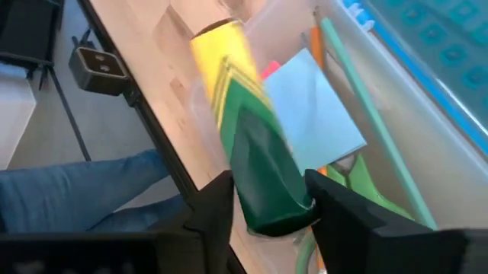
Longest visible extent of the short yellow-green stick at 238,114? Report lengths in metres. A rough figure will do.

Somewhere around 0.09 metres.

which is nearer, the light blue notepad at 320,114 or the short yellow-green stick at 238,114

Closer: the short yellow-green stick

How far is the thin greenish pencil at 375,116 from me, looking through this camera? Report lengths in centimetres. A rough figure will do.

Looks like 15 centimetres.

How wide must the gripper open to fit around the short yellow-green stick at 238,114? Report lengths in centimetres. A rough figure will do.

Roughly 2 centimetres.

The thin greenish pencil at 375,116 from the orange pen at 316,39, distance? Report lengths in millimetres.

Around 67 millimetres, point to point.

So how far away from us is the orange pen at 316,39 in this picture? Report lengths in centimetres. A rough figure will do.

The orange pen at 316,39 sits about 18 centimetres away.

